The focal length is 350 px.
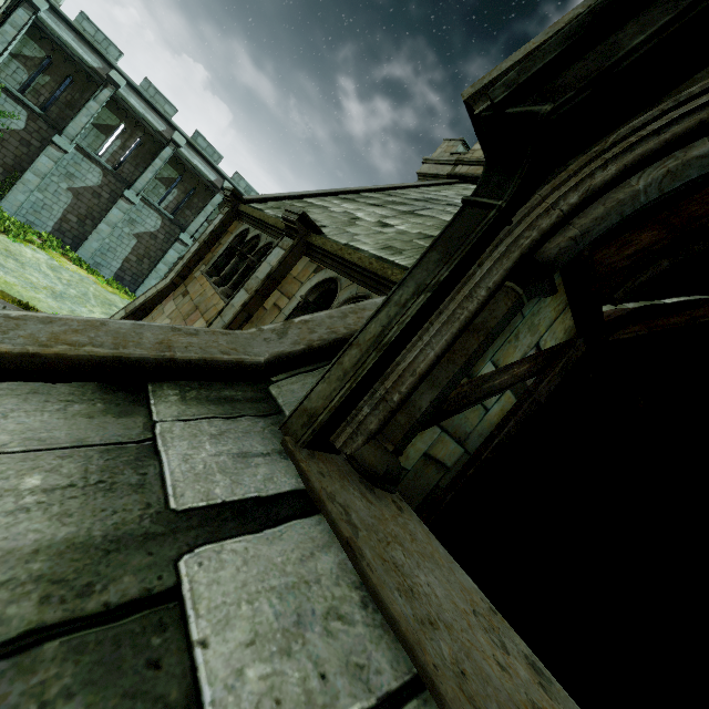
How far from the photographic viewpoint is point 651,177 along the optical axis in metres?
1.97

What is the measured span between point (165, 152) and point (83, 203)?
562 cm

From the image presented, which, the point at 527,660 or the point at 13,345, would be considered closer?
the point at 527,660

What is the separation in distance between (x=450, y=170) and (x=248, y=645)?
1721 centimetres

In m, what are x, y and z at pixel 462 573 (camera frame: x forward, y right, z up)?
(1.82, 0.55, -1.12)

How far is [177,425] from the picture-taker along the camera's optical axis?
197 centimetres

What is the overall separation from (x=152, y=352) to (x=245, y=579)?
1515mm

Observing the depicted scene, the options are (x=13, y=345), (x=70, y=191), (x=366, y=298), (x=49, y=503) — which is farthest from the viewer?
(x=70, y=191)

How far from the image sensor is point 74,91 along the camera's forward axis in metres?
18.8

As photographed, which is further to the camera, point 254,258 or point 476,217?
point 254,258

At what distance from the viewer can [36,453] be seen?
61.0 inches

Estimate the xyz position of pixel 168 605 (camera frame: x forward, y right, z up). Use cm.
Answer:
(117, -61, -82)

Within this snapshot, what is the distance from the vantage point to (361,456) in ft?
6.73

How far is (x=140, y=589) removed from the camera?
1.18 metres

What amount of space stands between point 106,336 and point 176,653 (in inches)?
73.5

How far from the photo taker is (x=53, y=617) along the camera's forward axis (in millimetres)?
1043

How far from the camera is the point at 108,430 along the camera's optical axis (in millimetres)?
1801

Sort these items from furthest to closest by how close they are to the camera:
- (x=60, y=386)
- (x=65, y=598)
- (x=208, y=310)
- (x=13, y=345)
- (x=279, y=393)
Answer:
(x=208, y=310)
(x=279, y=393)
(x=60, y=386)
(x=13, y=345)
(x=65, y=598)

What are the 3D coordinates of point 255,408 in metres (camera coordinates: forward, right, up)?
(2.37, -0.66, -0.36)

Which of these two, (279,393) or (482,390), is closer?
(279,393)

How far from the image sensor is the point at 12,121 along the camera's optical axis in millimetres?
18047

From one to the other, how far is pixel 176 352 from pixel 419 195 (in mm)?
11262

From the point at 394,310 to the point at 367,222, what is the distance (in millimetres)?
6446
